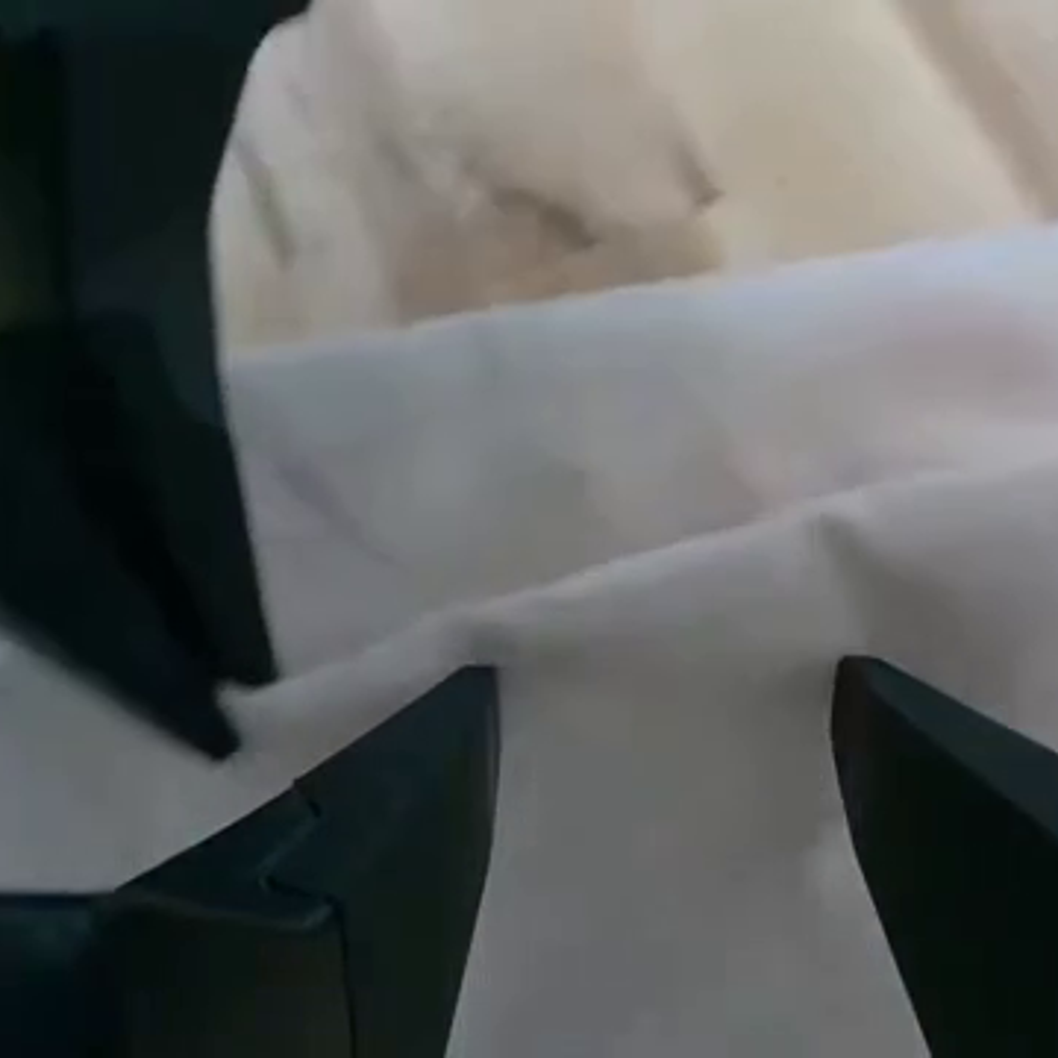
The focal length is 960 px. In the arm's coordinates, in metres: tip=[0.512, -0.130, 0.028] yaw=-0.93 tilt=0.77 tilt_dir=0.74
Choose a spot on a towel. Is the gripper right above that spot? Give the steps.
Towel: at (821, 442)
Spot straight below the gripper: (681, 721)
Gap right in the image ≈ 0.021 m
Gap up in the image ≈ 0.039 m
Image right, in the arm's axes = (cos(yaw), sin(yaw)) = (cos(-0.93), sin(-0.93)) = (0.598, -0.802)
Image up, in the arm's axes = (-sin(yaw), cos(yaw)) = (0.802, 0.598)
Move = gap right * image right + gap up * image up = 0.021 * (0.598, -0.802) + 0.039 * (0.802, 0.598) = (0.044, 0.006) m
Goal = tip + move = (0.512, -0.130) + (0.044, 0.006) = (0.556, -0.124) m
Distance to move = sqrt(0.044^2 + 0.006^2) = 0.044 m
Lined up (within 0.02 m)? 0.044 >= 0.02, so no
